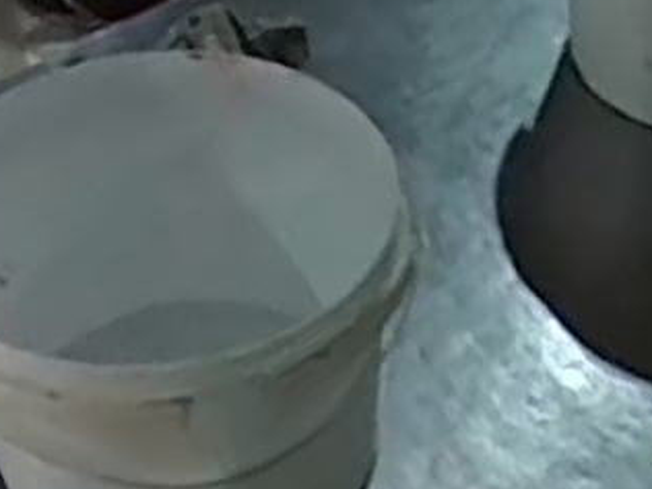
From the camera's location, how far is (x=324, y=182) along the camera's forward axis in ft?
2.509

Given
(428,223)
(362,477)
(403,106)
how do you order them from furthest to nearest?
(403,106), (428,223), (362,477)

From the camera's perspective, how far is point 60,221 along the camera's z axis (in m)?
0.749

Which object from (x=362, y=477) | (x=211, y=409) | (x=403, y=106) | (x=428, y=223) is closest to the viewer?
(x=211, y=409)

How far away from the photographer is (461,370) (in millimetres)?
794

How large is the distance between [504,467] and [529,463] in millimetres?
14

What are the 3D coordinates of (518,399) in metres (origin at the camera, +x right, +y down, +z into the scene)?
(0.105, 0.084, 0.781)

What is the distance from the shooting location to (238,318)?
2.664ft

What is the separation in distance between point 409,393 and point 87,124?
0.729ft

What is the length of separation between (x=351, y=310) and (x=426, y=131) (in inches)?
13.18

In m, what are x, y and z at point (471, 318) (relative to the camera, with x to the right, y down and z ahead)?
(0.083, 0.042, 0.817)

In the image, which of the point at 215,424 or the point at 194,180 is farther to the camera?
the point at 194,180

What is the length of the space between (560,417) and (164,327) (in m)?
0.224

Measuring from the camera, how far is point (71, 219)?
750 mm

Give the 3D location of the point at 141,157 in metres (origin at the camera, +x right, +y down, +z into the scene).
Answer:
(-0.093, -0.044, 0.744)

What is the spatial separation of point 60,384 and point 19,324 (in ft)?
0.615

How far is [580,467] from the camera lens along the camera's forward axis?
0.744 metres

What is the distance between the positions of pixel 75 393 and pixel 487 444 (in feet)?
0.852

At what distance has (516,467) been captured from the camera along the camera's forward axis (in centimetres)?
74.9

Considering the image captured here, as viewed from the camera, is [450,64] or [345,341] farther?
[450,64]

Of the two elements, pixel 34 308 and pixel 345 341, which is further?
pixel 34 308

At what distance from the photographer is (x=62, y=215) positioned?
0.747m

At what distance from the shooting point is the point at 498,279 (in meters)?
0.837
